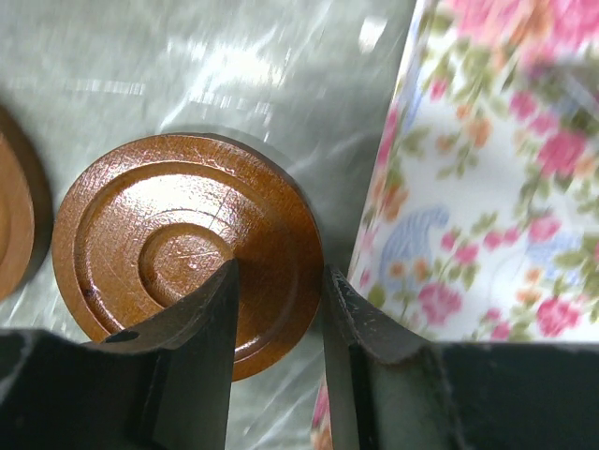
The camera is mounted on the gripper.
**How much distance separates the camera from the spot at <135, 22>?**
Along the camera's viewing axis, the spot at <135, 22> is 0.130 m out.

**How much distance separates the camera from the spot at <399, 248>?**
Along the camera's viewing axis, the spot at <399, 248> is 0.154 m out.

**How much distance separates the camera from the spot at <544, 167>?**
Along the camera's viewing axis, the spot at <544, 167> is 0.143 m out.

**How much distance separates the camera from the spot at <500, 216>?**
Along the camera's viewing axis, the spot at <500, 216> is 0.149 m out.

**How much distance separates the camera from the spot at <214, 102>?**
Along the camera's viewing axis, the spot at <214, 102> is 0.139 m out.

